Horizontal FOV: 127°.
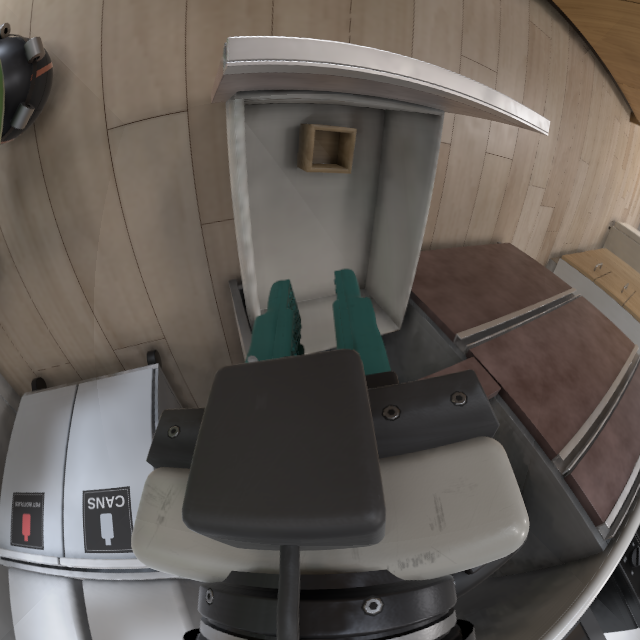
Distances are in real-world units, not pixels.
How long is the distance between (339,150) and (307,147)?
7.9 centimetres

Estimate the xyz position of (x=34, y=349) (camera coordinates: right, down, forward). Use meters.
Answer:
(-0.742, 0.077, 0.484)

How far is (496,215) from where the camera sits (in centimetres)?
79.9

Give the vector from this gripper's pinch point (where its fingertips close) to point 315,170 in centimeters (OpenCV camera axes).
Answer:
(-0.5, -22.4, 25.8)

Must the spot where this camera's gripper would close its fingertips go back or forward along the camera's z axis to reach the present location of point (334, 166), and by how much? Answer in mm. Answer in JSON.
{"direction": "forward", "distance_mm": 281}

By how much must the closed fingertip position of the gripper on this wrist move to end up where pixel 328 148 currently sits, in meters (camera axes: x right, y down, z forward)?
(0.017, -0.284, 0.281)

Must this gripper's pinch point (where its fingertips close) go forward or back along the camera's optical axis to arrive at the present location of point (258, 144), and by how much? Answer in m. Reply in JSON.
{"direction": "forward", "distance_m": 0.245}

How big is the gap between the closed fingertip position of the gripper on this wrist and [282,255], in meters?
0.419

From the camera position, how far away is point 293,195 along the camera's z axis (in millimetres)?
484

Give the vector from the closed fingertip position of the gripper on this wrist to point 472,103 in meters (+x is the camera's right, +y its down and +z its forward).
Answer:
(0.136, -0.178, 0.020)

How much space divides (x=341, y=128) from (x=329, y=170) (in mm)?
74

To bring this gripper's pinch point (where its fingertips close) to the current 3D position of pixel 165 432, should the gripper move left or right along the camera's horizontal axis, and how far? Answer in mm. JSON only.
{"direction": "left", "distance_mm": 44}

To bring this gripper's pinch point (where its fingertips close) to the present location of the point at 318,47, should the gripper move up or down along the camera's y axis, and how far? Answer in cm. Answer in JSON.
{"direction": "up", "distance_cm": 14.9}

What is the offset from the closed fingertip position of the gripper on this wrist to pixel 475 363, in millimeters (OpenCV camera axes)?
(255, 84, 262)

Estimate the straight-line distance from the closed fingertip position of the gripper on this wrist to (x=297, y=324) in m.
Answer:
0.021

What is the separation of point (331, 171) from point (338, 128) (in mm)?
74

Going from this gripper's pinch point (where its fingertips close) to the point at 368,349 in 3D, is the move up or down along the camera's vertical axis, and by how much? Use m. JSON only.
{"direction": "down", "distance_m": 0.023}

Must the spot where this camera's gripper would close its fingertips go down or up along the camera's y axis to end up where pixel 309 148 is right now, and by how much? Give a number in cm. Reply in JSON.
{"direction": "up", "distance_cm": 25.1}

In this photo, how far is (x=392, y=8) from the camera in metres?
0.324

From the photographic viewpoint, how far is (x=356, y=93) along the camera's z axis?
27.0 centimetres
